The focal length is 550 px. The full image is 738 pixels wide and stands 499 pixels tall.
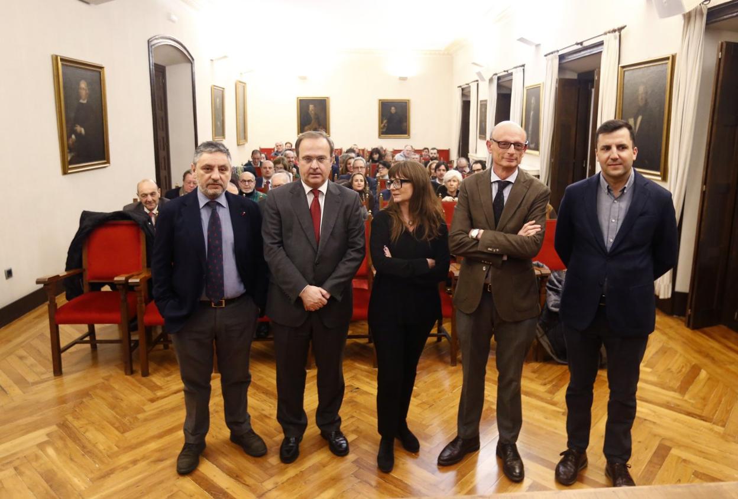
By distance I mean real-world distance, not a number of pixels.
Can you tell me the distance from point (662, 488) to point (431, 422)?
233 cm

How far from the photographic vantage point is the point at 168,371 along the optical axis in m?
4.73

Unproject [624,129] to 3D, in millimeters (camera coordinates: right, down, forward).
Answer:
(1285, -605, 2779)

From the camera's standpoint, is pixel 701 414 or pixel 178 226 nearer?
pixel 178 226

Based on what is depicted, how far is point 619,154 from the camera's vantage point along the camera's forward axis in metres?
2.77

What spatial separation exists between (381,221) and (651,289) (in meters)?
1.49

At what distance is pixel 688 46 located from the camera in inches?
220

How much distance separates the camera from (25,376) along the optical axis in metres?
4.59

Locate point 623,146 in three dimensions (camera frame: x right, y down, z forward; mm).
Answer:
(1277, -515, 2775)

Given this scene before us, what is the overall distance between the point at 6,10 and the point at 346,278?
17.4 feet

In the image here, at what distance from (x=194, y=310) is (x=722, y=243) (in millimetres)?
5303

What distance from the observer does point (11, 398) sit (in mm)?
4207

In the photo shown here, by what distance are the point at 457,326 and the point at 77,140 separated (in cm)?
626

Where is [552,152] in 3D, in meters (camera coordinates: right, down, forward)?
(3.13, -1.65, 9.45)

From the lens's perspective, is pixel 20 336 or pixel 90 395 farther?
pixel 20 336

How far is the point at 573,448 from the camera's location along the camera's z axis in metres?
3.21

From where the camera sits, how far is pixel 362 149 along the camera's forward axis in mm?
18219

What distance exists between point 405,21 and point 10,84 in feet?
35.4

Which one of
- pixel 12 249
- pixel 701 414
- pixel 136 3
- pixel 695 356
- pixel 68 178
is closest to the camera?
pixel 701 414

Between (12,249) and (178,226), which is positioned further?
(12,249)

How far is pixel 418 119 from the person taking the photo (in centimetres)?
2020

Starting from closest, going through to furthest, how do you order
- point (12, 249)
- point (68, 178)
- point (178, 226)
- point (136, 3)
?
1. point (178, 226)
2. point (12, 249)
3. point (68, 178)
4. point (136, 3)

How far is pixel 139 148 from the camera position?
951 centimetres
